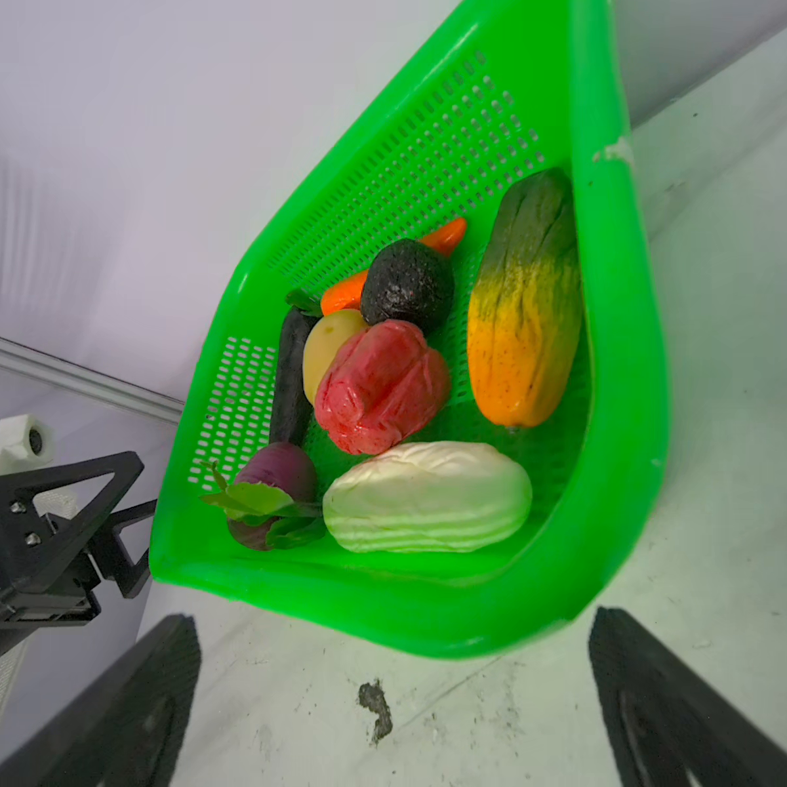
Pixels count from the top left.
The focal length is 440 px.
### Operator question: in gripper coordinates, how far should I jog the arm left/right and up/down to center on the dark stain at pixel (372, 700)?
7 mm to the left; 170 mm down

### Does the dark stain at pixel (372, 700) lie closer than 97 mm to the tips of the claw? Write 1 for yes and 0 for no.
0

